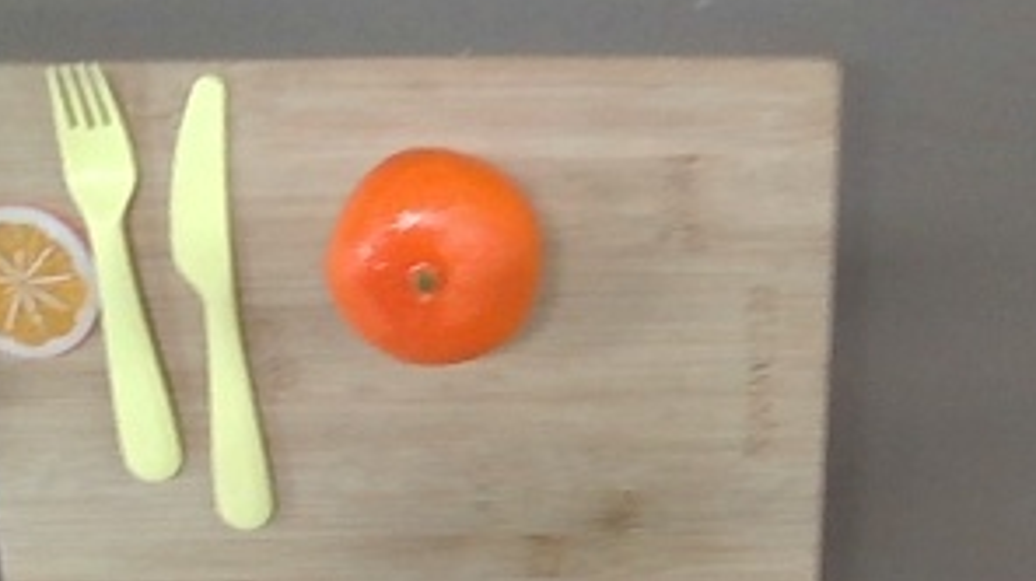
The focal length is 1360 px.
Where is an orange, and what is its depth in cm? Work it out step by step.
Pixel: (435, 239)
Opposite edges: (434, 148), (434, 362)
Apparent size = 362 - 148 = 214 px
Physical size ~ 7.4 cm
Distance from the camera = focal length * physical size / apparent size = 1360 * 7.4 / 214 = 47.0 cm
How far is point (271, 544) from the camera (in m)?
0.546
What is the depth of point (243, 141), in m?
0.496
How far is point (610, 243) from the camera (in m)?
0.512
